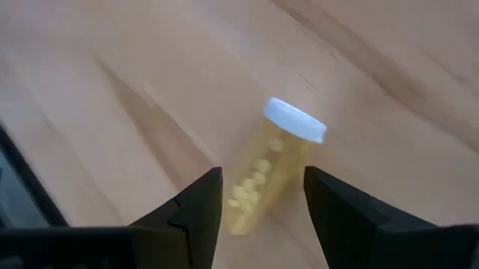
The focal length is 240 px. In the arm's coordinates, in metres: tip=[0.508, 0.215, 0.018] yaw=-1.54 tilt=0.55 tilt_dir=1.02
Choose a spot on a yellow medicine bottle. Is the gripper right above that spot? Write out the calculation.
Yellow medicine bottle: pixel (292, 131)
Spot straight below the gripper: (275, 171)
Error right in the picture ≈ 0.009 m
Error up in the picture ≈ 0.020 m
Picture right, in the arm's axes = (cos(yaw), sin(yaw)) = (cos(-1.54), sin(-1.54)) = (0.031, -1.000)
Picture up, in the arm's axes = (-sin(yaw), cos(yaw)) = (1.000, 0.031)
Move = error right · picture right + error up · picture up = 0.009 · (0.031, -1.000) + 0.020 · (1.000, 0.031) = (0.020, -0.008) m
New position = tip + move = (0.508, 0.215) + (0.020, -0.008) = (0.528, 0.207) m
Distance to move = √(0.020² + (-0.008)²) = 0.022 m
Lined up (within 0.02 m)? 0.022 ≥ 0.02, so no
